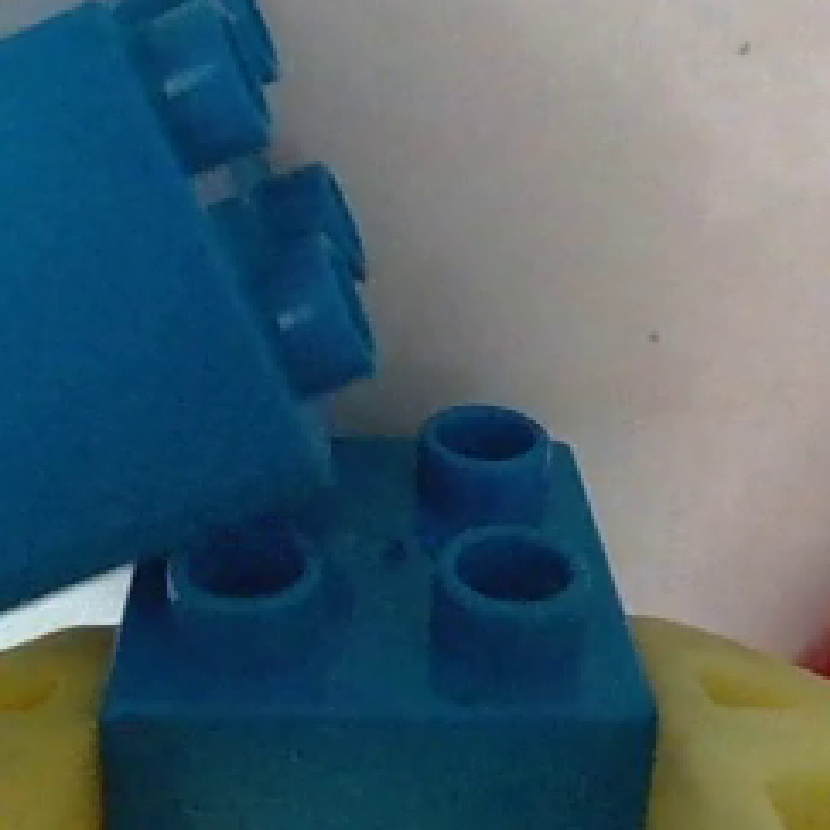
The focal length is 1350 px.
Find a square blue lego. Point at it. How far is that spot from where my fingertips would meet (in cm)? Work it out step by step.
Where the fingertips would meet: pixel (374, 695), depth ≈ 9.4 cm
Square blue lego: pixel (380, 718), depth ≈ 7.4 cm
Ahead = object depth − fingertip depth = 7.4 − 9.4 = -2.0 cm
Right of the fingertips ≈ 0.0 cm
Down from the fingertips ≈ -0.6 cm
Total distance = √(ahead² + right² + down²) = √((-2.0)² + 0.0² + (-0.6)²) = 2.1 cm
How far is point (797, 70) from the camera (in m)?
0.105
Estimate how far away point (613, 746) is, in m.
0.075
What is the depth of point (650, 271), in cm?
11.0
